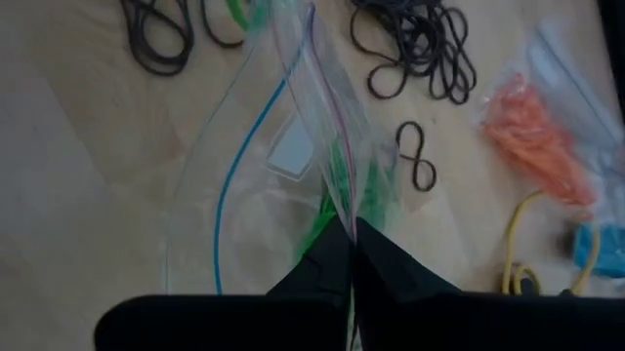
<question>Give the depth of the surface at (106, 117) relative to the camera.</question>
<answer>16.0 cm</answer>
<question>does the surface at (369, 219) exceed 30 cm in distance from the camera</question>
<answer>No</answer>
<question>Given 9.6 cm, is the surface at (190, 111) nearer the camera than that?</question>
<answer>No</answer>
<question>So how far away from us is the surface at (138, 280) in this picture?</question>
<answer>16.6 cm</answer>
